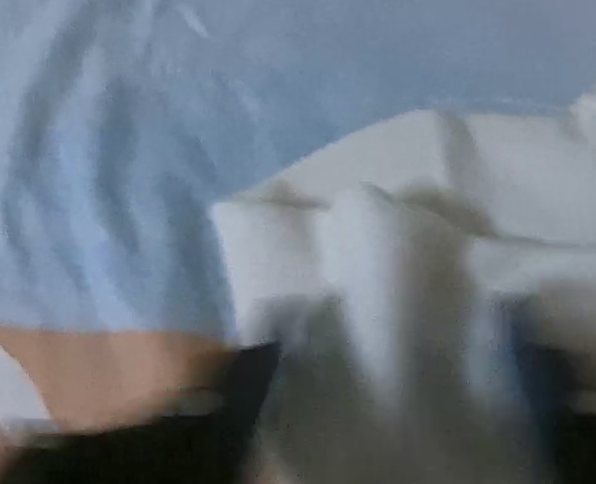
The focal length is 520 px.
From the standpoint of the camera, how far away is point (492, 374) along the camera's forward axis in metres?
0.129

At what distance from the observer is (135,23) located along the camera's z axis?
0.212 meters

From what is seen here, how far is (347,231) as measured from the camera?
0.145 meters

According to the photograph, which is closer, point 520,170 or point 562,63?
point 520,170

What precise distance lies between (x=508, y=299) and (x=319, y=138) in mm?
85

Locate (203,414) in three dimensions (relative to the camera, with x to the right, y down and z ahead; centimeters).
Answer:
(-1.7, 2.9, 8.3)

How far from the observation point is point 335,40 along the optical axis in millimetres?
197

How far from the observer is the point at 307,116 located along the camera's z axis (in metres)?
0.183

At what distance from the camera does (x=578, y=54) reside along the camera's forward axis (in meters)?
0.182

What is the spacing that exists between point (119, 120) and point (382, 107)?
0.102m

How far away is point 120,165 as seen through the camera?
181 millimetres

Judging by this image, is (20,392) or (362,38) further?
(362,38)

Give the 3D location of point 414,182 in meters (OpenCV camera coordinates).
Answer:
(0.035, -0.018, 0.153)

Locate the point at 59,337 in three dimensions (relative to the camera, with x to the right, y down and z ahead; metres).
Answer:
(-0.080, 0.033, 0.158)

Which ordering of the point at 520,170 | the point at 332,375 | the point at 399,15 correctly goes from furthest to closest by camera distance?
1. the point at 399,15
2. the point at 520,170
3. the point at 332,375

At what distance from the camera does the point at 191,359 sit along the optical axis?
14.9cm

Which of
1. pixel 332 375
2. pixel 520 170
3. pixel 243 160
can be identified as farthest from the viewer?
pixel 243 160

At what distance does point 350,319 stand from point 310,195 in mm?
42

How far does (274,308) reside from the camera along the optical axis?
0.143 meters

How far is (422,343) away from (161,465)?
0.260ft

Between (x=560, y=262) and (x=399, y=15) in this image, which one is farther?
(x=399, y=15)

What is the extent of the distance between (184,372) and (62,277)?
57 millimetres

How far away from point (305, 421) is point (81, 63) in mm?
174
